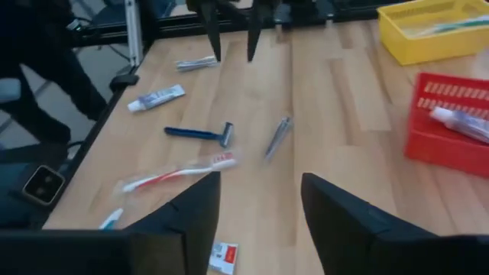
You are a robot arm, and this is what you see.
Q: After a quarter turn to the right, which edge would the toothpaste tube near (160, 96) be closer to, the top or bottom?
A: Top.
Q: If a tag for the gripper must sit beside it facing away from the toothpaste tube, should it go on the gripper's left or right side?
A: Right.
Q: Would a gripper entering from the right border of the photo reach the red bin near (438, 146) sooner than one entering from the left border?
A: Yes.
